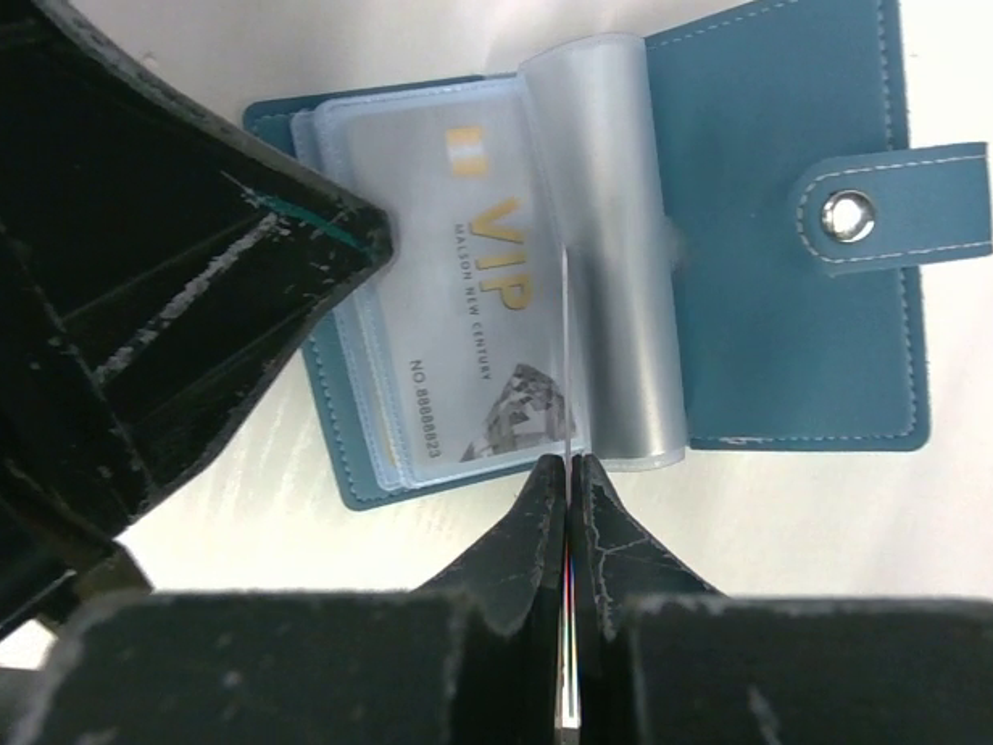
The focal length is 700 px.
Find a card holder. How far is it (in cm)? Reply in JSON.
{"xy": [785, 337], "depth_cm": 15.7}
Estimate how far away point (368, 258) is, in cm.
15.2
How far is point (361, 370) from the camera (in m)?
0.175
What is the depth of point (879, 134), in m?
0.140
